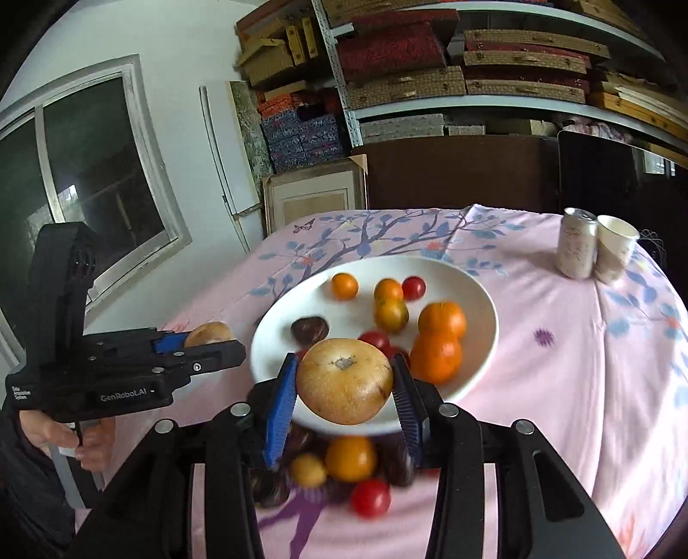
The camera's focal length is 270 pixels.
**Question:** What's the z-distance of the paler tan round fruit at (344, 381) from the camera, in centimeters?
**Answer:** About 10.2 cm.

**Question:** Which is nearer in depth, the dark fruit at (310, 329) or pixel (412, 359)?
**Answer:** The nearer one is pixel (412, 359).

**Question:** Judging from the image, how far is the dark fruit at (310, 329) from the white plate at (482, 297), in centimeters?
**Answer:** roughly 18.6 cm

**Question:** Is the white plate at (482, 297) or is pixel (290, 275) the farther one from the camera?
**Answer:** The more distant is pixel (290, 275).

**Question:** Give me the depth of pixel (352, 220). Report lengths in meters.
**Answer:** That's 0.595 m.

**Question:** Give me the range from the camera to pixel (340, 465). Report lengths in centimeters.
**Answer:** Roughly 15.0 cm from the viewpoint.

